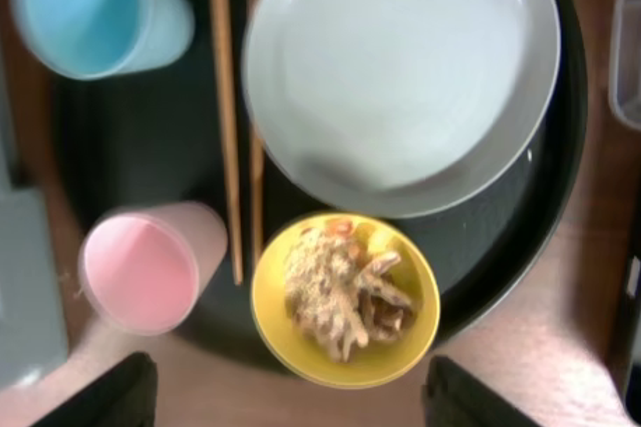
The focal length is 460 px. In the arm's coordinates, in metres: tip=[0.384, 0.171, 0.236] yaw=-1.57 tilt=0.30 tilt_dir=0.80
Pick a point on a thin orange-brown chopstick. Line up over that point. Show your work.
Thin orange-brown chopstick: pixel (217, 14)
Going straight down, the gripper lands at: (362, 190)
Gap right in the picture ≈ -0.102 m
Gap up in the picture ≈ 0.117 m
Picture right, in the arm's axes = (cos(yaw), sin(yaw)) = (cos(-1.57), sin(-1.57)) = (0.001, -1.000)
Picture up, in the arm's axes = (-sin(yaw), cos(yaw)) = (1.000, 0.001)
Move = gap right × picture right + gap up × picture up = -0.102 × (0.001, -1.000) + 0.117 × (1.000, 0.001) = (0.117, 0.102) m
Goal = tip + move = (0.384, 0.171) + (0.117, 0.102) = (0.501, 0.273) m
Distance to move = √(0.117² + 0.102²) = 0.155 m
Lined up before the move (within 0.02 m)? 0.155 ≥ 0.02, so no
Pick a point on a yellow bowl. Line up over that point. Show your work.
Yellow bowl: pixel (379, 363)
Going straight down, the gripper lands at: (362, 190)
Gap right in the picture ≈ 0.019 m
Gap up in the picture ≈ -0.113 m
Picture right, in the arm's axes = (cos(yaw), sin(yaw)) = (cos(-1.57), sin(-1.57)) = (0.001, -1.000)
Picture up, in the arm's axes = (-sin(yaw), cos(yaw)) = (1.000, 0.001)
Move = gap right × picture right + gap up × picture up = 0.019 × (0.001, -1.000) + (-0.113) × (1.000, 0.001) = (-0.113, -0.019) m
Goal = tip + move = (0.384, 0.171) + (-0.113, -0.019) = (0.271, 0.152) m
Distance to move = √((-0.113)² + (-0.019)²) = 0.115 m
Lined up before the move (within 0.02 m)? 0.115 ≥ 0.02, so no
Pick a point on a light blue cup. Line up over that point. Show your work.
Light blue cup: pixel (102, 13)
Going straight down, the gripper lands at: (362, 190)
Gap right in the picture ≈ -0.157 m
Gap up in the picture ≈ 0.111 m
Picture right, in the arm's axes = (cos(yaw), sin(yaw)) = (cos(-1.57), sin(-1.57)) = (0.001, -1.000)
Picture up, in the arm's axes = (-sin(yaw), cos(yaw)) = (1.000, 0.001)
Move = gap right × picture right + gap up × picture up = -0.157 × (0.001, -1.000) + 0.111 × (1.000, 0.001) = (0.111, 0.157) m
Goal = tip + move = (0.384, 0.171) + (0.111, 0.157) = (0.495, 0.328) m
Distance to move = √(0.111² + 0.157²) = 0.192 m
Lined up before the move (within 0.02 m)? 0.192 ≥ 0.02, so no
